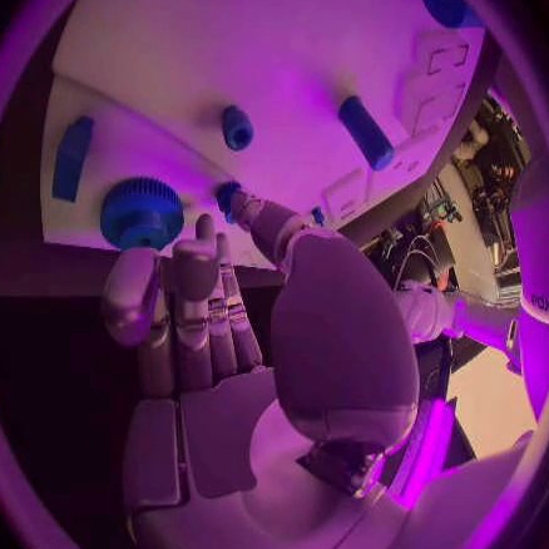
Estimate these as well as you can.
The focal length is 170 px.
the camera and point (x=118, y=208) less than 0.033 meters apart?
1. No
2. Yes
1. No
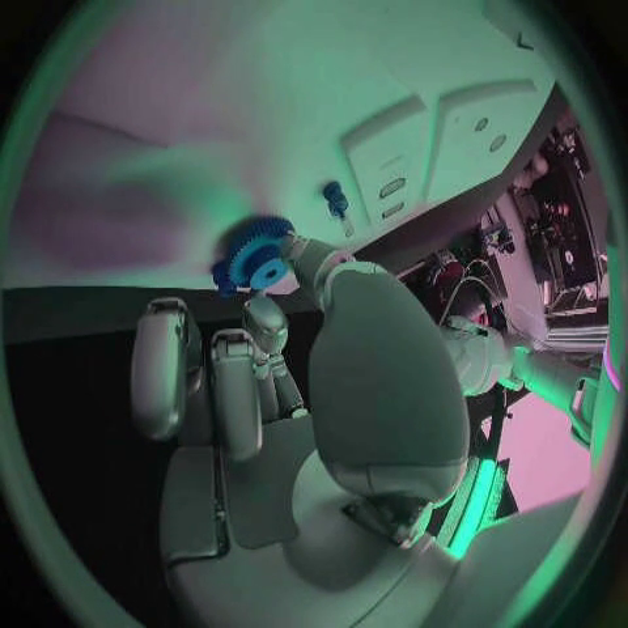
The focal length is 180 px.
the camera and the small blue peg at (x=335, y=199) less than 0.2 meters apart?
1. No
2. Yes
2. Yes
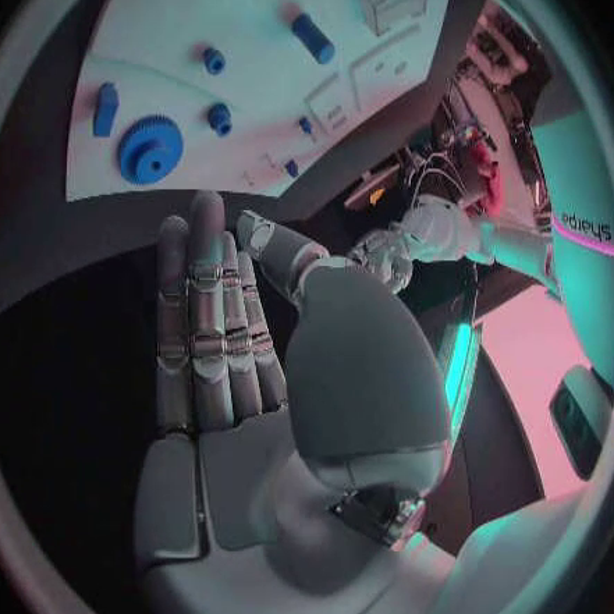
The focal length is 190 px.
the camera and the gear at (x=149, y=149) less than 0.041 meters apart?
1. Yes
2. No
2. No
